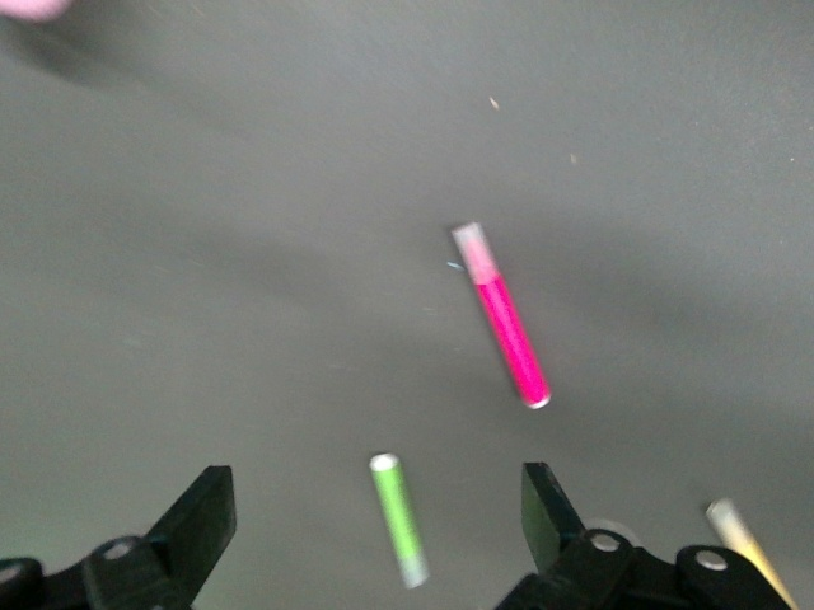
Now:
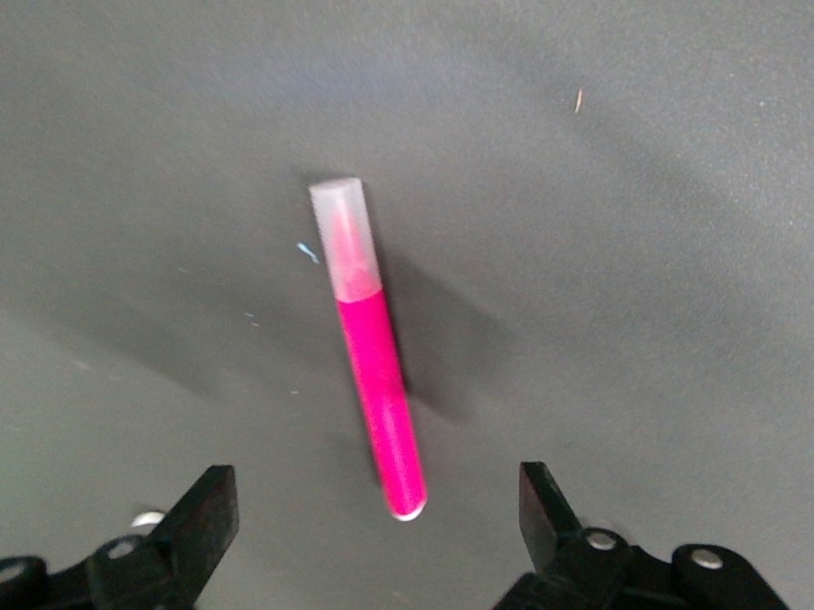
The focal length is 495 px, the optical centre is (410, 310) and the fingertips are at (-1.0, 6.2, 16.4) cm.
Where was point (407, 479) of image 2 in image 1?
[533, 379]
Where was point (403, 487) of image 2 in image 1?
[531, 383]
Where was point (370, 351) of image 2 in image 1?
[500, 307]
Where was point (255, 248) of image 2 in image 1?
[425, 270]
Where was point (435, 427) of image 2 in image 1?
[545, 348]
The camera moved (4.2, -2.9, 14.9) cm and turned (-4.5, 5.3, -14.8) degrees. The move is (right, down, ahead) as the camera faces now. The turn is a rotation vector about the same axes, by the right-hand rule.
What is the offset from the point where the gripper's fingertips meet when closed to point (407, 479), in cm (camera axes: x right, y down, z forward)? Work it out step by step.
Match in image 1: (533, 379)
Lens distortion: small
Without the rotation = (533, 379) rotated by (4.5, -5.3, 14.8) degrees = (469, 362)
Disparity in y = 362 − 479 = -117 px
Pixels from centre = 362 − 310 = 52 px
Depth = (focal length × move down − pixels from centre × move ahead) / disparity = (495 × (-2.9) − 52 × 14.9) / (-117) = (-1435.5 − 774.8) / (-117) = -2210.3 / (-117) = 18.9 cm
Right of the camera = (x − centre x) × depth / focal length = (407 − 410) × 18.9 / 495 = -0.1 cm
Down from the camera = (y − centre y) × depth / focal length = (479 − 310) × 18.9 / 495 = 6.5 cm
From the fingertips = (right, down, depth) − fingertips = (-0.1, 6.5, 18.9) − (-1.0, 6.2, 16.4) = (0.9, 0.3, 2.5) cm
Between the fingers? no
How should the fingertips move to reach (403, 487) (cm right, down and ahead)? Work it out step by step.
Match in image 1: (531, 383)
Lens distortion: small
Without the rotation = (531, 383) rotated by (4.5, -5.3, 14.8) degrees = (466, 365)
Disparity in y = 365 − 487 = -122 px
Pixels from centre = 365 − 310 = 55 px
Depth = (focal length × move down − pixels from centre × move ahead) / disparity = (495 × (-2.9) − 55 × 14.9) / (-122) = (-1435.5 − 819.5) / (-122) = -2255 / (-122) = 18.5 cm
Right of the camera = (x − centre x) × depth / focal length = (403 − 410) × 18.5 / 495 = -0.3 cm
Down from the camera = (y − centre y) × depth / focal length = (487 − 310) × 18.5 / 495 = 6.6 cm
From the fingertips = (right, down, depth) − fingertips = (-0.3, 6.6, 18.5) − (-1.0, 6.2, 16.4) = (0.7, 0.4, 2.1) cm
Between the fingers? no
